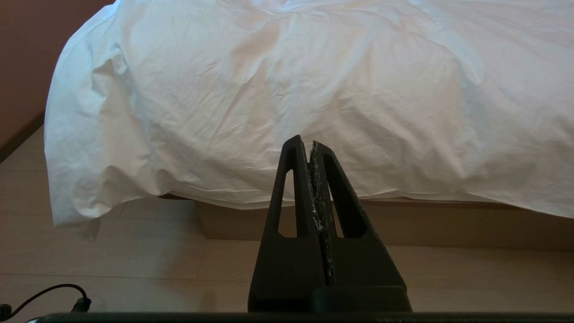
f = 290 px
Which lies at the greater depth: the spot at x=150, y=227 or the duvet at x=314, y=80? Tell me briefly. The spot at x=150, y=227 is further away.
Okay, the spot at x=416, y=301 versus the spot at x=270, y=151: which one's closer to the camera? Tell me briefly. The spot at x=270, y=151 is closest.
What depth does the camera see the spot at x=120, y=39 at (cm)? Tell me briefly. Roughly 47.5 centimetres.
How far away from the viewer does the spot at x=179, y=122 sit (cm)? Tell me briefly. Maybe 46.2 centimetres.
Depth estimate for the spot at x=515, y=226, please. Give it in cm. Tell me briefly. 80.7 centimetres from the camera.
